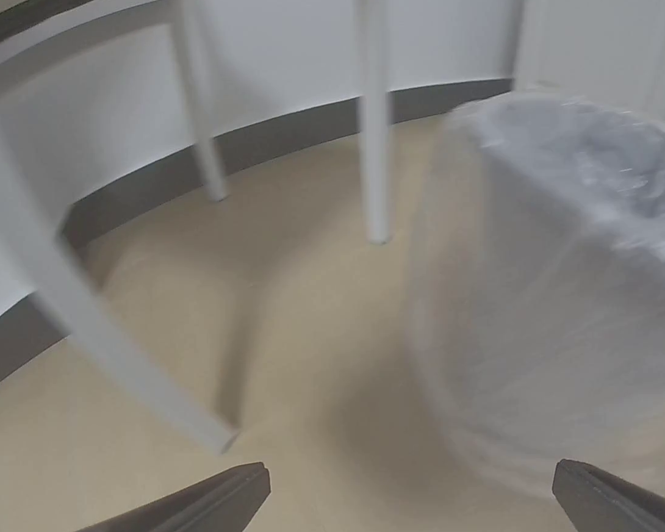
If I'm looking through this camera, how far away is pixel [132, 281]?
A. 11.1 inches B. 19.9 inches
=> B
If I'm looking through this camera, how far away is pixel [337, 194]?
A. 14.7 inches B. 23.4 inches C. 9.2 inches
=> B
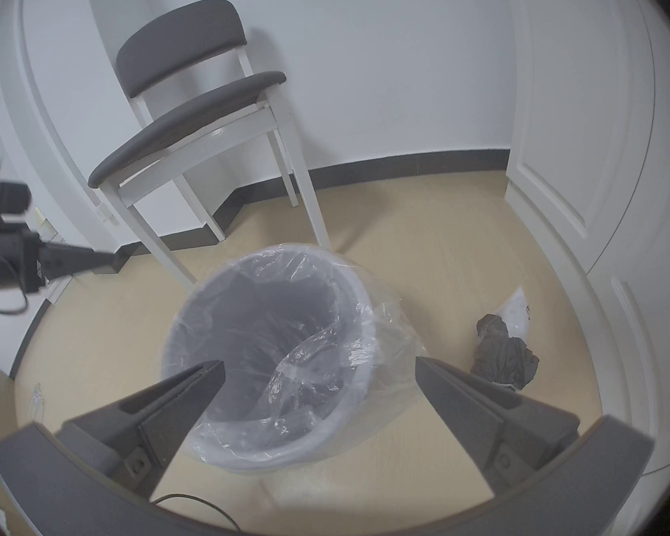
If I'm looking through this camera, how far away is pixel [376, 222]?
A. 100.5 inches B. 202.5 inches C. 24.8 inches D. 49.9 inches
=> C
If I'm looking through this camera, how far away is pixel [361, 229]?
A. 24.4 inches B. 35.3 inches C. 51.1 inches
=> A
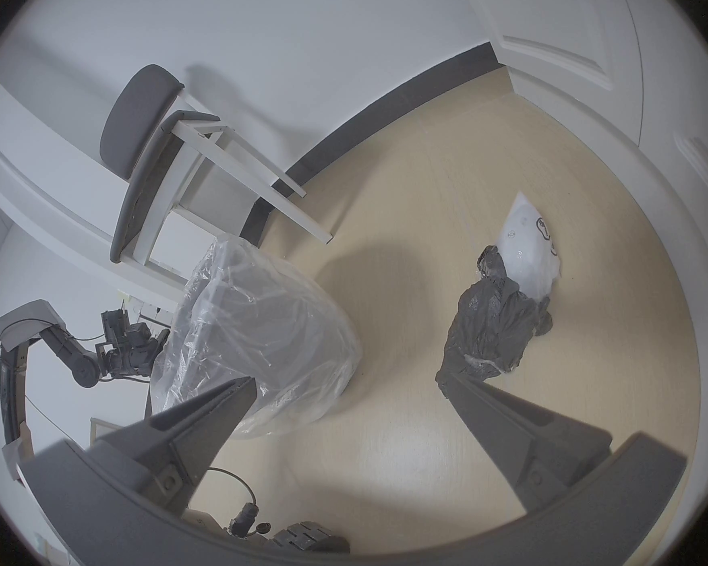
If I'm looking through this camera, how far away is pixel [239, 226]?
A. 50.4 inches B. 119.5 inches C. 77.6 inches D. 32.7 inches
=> D
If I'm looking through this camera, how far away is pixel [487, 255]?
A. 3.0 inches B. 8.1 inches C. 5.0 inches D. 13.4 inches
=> B
